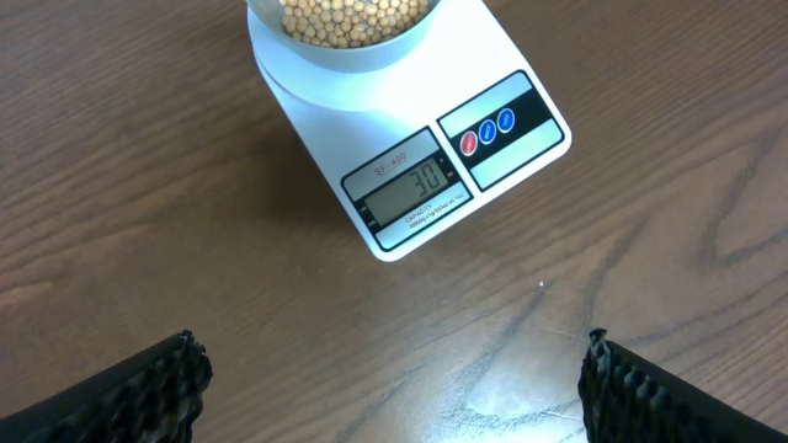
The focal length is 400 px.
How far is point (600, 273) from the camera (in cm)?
26.2
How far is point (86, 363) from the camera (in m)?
0.261
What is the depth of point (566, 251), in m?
0.264
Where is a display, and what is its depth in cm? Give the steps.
Position in the image: (422, 182)
Edge pixels: (372, 213), (440, 171)
Size in the image = √((440 − 372)² + (213 − 171)²) = 80 px
Actual size ≈ 5.1 cm
Distance from the camera = focal length × actual size ÷ size in the image = 400 × 5.1 ÷ 80 = 25.5 cm
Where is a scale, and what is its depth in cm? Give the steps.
Position in the image: (427, 131)
Edge pixels: (306, 146), (499, 25)
Size in the image = √((499 − 306)² + (146 − 25)²) = 228 px
Actual size ≈ 15.0 cm
Distance from the camera = focal length × actual size ÷ size in the image = 400 × 15.0 ÷ 228 = 26.3 cm
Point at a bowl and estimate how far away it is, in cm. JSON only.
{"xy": [365, 59], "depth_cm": 21.6}
